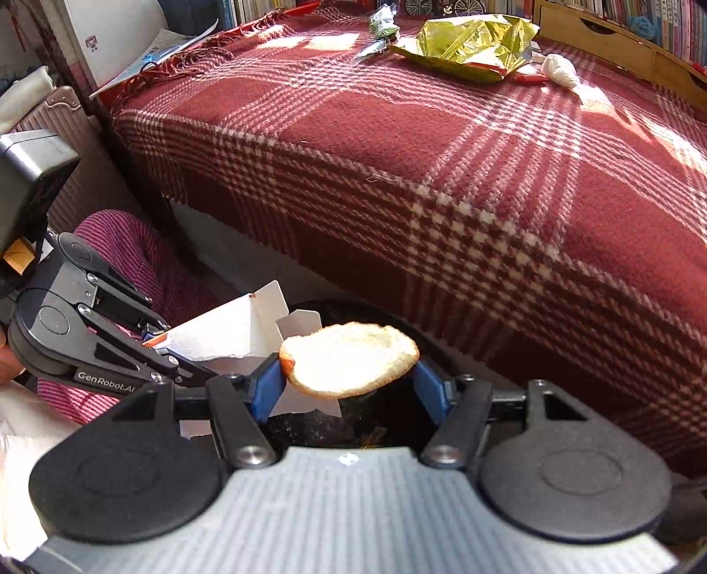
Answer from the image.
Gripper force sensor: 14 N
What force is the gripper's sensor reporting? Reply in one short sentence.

The gripper's force sensor reports 14 N.

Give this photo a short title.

Two grippers beside a plaid-covered bed

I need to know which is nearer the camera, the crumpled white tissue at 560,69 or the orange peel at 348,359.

The orange peel

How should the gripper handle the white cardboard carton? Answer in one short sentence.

Grip it lightly by an edge so the thin card doesn't get crushed.

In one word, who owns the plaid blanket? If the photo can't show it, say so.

Unknown

